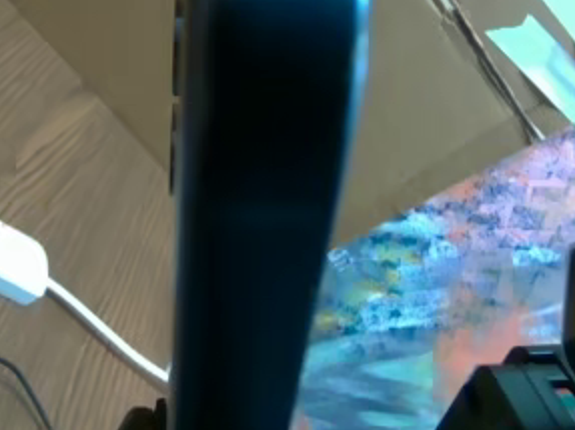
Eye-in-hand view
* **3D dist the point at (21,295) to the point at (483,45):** 63.9cm
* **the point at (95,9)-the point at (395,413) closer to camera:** the point at (95,9)
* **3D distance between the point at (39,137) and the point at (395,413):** 83.7cm
